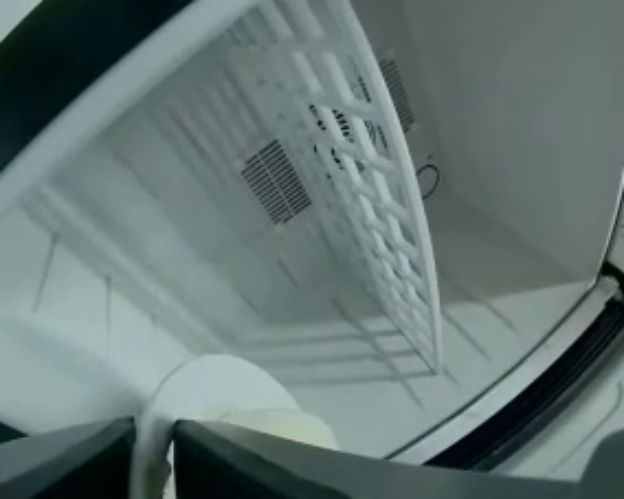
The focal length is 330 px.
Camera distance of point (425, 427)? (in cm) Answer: 31.3 cm
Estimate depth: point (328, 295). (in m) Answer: 0.441 m
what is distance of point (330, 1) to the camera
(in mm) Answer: 112 mm
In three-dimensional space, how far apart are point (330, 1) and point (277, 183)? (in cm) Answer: 22.9 cm
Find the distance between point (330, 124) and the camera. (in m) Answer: 0.201 m
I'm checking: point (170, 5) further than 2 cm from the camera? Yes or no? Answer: yes
